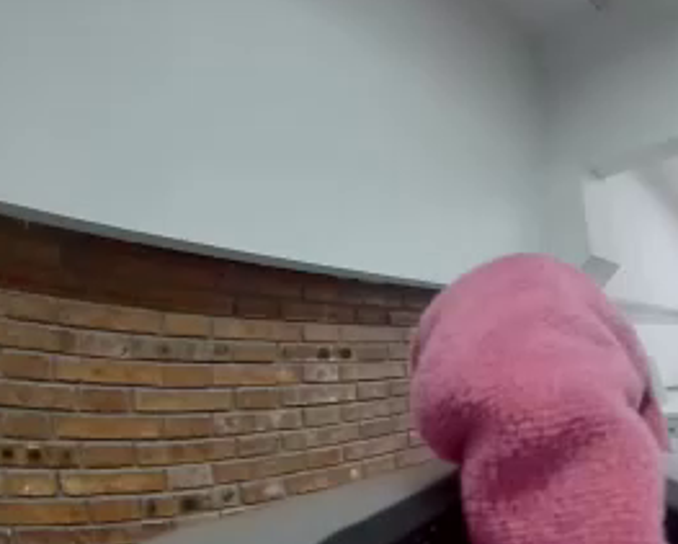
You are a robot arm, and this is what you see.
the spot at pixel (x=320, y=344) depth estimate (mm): 1178
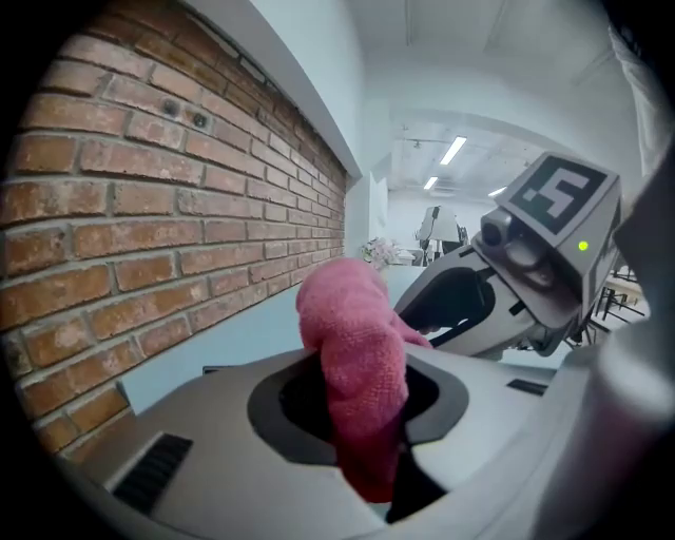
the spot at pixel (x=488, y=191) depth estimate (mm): 3881
